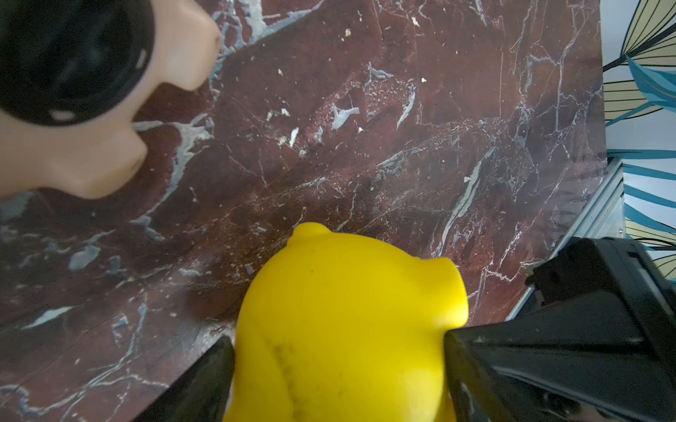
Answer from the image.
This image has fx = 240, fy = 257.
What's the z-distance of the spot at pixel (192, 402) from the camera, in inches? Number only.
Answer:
2.7
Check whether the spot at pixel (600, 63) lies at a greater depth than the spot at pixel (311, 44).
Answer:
yep
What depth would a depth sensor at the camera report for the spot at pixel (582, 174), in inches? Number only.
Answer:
14.7
